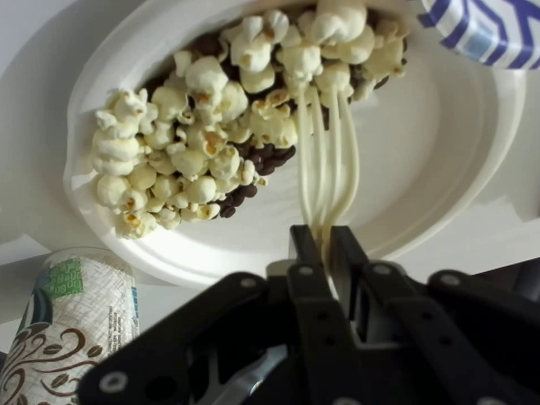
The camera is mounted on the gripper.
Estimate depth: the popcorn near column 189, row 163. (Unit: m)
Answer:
0.178 m
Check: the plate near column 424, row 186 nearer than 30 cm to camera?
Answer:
yep
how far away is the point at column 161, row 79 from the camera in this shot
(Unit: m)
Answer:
0.164 m
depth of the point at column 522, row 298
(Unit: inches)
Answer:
4.6 in
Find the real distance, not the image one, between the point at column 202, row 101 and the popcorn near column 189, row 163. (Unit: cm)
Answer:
3.2 cm
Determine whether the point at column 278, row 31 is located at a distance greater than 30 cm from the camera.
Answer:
nope
